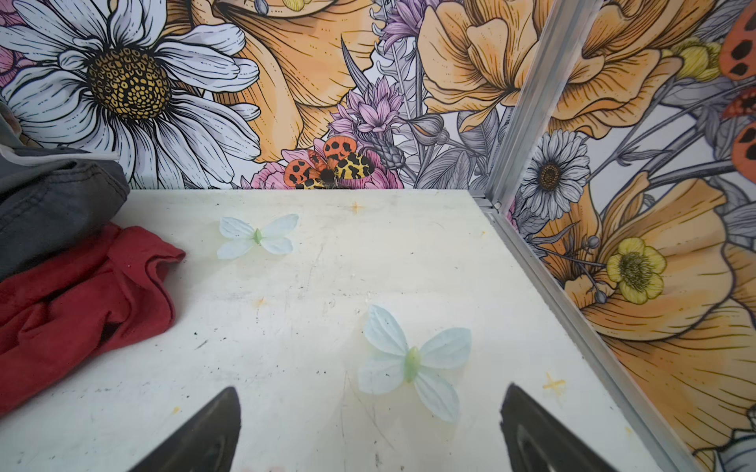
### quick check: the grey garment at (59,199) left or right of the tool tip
left

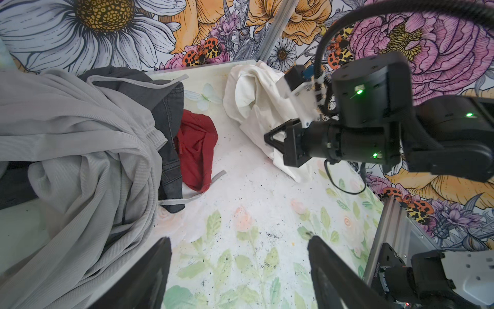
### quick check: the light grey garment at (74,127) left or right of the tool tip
left

